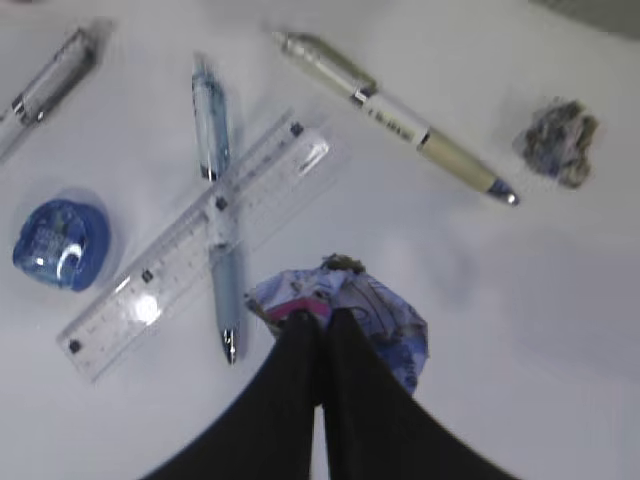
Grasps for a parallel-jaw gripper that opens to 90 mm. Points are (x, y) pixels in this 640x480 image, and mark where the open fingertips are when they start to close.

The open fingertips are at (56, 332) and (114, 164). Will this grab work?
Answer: Yes

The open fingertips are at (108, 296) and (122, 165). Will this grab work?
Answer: No

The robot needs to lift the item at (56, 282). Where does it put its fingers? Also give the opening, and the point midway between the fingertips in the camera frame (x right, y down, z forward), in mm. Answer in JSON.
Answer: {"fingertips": [[66, 311], [75, 179]], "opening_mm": 65, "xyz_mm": [-123, 12, 243]}

